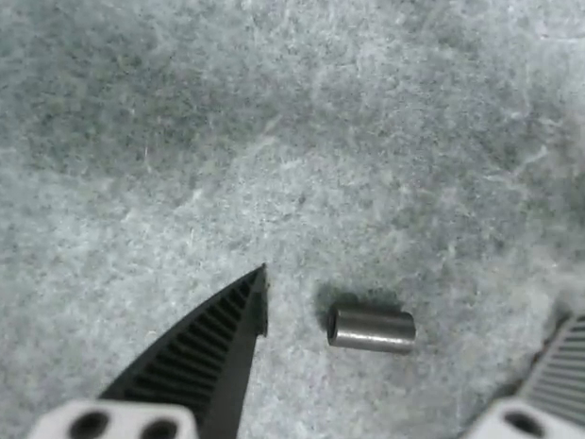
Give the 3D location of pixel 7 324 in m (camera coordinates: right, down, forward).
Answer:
(-0.116, 0.043, 0.174)

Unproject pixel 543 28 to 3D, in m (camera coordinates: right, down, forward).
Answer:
(0.116, -0.088, 0.196)

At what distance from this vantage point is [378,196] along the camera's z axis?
189 mm

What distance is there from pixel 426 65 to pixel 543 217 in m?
0.088

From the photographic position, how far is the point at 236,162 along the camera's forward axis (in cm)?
18.1

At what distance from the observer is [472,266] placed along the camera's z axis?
0.637 ft

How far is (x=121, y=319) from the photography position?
179 mm

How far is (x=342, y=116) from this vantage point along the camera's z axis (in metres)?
0.186

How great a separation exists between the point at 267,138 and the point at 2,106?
0.107 metres

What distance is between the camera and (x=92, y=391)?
0.583 feet

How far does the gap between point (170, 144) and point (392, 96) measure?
98 mm

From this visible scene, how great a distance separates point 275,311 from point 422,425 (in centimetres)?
8.5

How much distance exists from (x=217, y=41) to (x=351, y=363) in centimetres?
15.1

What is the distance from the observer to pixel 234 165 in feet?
0.595

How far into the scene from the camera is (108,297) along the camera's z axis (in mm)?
178

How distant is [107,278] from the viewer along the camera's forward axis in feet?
0.583

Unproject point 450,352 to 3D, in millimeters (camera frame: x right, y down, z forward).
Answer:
(72, 60, 195)
